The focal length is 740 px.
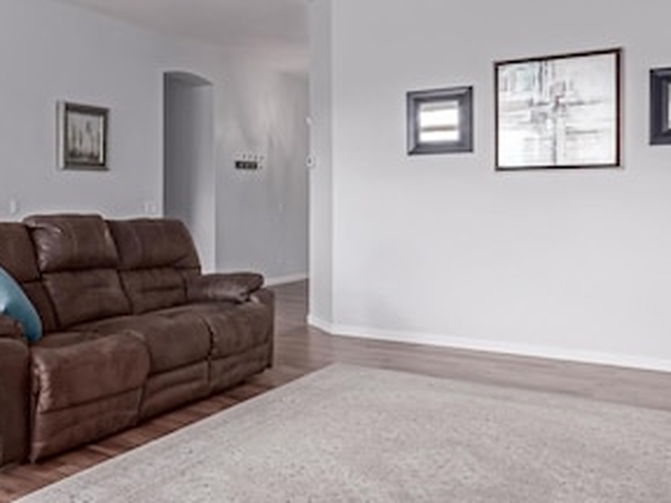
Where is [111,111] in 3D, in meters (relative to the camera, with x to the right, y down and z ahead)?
(-2.22, -1.38, 6.96)

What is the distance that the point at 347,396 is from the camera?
13.9 ft

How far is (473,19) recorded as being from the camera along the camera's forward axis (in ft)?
18.8

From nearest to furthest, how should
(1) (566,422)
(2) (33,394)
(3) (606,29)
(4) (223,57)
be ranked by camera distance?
(2) (33,394) < (1) (566,422) < (3) (606,29) < (4) (223,57)

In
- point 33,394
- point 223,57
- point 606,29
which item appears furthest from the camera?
point 223,57

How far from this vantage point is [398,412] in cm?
396

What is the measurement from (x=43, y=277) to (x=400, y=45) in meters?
3.51

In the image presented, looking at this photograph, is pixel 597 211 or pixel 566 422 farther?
pixel 597 211

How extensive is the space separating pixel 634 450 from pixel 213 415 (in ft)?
6.26

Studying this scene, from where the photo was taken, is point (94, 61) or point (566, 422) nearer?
point (566, 422)

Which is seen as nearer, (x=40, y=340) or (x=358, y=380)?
(x=40, y=340)

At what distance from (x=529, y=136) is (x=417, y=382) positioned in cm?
207

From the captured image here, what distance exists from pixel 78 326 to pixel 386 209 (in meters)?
2.98

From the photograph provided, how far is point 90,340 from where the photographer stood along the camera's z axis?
10.8 feet

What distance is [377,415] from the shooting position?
390 cm

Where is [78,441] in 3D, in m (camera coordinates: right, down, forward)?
(-1.12, 0.82, 3.13)

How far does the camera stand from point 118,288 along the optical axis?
423 centimetres

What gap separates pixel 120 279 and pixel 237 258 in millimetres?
4966

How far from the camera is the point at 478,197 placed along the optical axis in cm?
579

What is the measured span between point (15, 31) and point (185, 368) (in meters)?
3.79

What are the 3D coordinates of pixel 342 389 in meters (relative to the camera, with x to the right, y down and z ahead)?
(0.01, 0.78, 4.39)

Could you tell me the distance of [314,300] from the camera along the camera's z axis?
6.62 metres

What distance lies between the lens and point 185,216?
9.02 meters
